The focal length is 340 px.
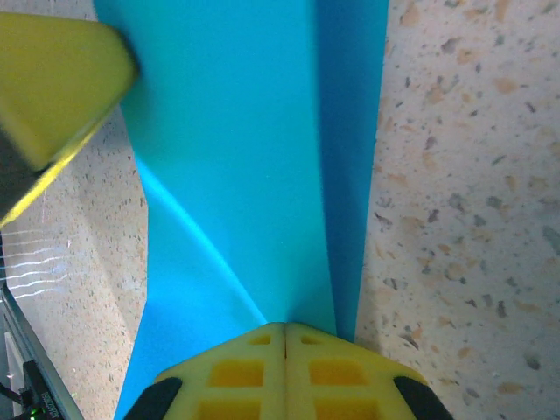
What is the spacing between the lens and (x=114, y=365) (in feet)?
0.66

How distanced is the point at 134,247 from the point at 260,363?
11.4cm

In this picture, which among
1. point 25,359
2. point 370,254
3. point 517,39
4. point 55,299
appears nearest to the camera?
point 517,39

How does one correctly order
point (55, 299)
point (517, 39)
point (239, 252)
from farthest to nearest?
point (55, 299), point (239, 252), point (517, 39)

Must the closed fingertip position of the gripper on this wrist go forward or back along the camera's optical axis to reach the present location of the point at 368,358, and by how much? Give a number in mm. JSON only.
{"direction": "back", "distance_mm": 23}

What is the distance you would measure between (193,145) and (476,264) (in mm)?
79

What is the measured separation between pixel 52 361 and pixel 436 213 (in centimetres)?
39.4

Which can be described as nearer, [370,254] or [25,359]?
[370,254]

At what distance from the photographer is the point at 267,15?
73 millimetres

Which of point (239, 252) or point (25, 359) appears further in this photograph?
point (25, 359)

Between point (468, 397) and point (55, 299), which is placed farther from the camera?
point (55, 299)

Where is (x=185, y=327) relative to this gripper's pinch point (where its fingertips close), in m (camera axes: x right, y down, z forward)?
(-0.038, 0.009, 0.037)

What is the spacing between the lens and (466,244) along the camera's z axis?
0.201 feet

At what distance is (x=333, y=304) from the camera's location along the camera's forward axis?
0.263 ft

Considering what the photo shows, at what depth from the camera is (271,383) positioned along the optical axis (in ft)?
0.20

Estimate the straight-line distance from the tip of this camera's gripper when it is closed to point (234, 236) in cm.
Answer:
3.2

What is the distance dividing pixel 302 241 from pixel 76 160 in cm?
18.8

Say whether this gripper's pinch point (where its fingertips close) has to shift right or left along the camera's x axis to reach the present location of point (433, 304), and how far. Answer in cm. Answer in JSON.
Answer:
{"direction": "right", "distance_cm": 2.8}

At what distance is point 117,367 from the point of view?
198mm

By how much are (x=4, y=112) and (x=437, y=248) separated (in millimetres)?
91

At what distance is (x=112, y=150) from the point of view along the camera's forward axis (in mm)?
169

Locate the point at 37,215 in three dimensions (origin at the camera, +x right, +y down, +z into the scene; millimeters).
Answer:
(-222, 2, 308)

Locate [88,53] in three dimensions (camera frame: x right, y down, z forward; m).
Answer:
(-0.048, -0.040, 0.084)

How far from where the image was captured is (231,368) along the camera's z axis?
72 millimetres

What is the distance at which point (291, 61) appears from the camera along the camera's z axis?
7.2 cm

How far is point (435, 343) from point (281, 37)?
70 mm

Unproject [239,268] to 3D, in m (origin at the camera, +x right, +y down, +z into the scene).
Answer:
(-0.012, 0.016, 0.101)
